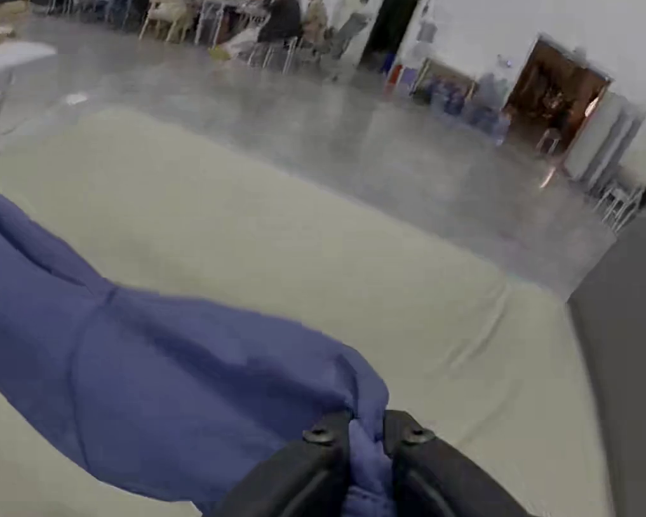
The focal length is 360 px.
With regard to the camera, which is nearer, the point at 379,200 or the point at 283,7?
the point at 379,200

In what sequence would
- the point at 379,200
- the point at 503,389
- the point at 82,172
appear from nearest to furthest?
1. the point at 503,389
2. the point at 82,172
3. the point at 379,200

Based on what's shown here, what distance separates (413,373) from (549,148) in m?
7.550

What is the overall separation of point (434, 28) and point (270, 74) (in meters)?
3.213

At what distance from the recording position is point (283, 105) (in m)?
3.439

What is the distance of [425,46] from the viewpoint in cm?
543.3

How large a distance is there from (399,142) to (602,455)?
3471 millimetres

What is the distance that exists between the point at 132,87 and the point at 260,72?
1.889 meters

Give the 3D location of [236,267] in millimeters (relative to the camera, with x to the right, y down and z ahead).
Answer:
(-201, 21, 827)

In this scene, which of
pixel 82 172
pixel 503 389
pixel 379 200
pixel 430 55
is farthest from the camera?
pixel 430 55

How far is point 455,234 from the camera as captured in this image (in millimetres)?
2442

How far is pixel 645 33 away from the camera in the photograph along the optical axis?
389.5cm

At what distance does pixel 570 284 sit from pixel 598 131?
14.271 ft

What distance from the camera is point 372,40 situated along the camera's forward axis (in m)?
6.080

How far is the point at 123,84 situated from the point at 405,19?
5174 millimetres

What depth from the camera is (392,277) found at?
3.130ft

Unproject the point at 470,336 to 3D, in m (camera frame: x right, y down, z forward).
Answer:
(0.373, 0.202, 0.854)

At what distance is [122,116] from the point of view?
1.267 metres

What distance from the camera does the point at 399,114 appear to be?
456.8 centimetres

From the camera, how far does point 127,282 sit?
69.9 cm

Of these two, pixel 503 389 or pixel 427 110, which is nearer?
pixel 503 389

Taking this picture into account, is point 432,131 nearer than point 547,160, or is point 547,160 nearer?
point 432,131

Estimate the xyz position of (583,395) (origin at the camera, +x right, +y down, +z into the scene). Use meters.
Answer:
(0.704, 0.382, 0.769)
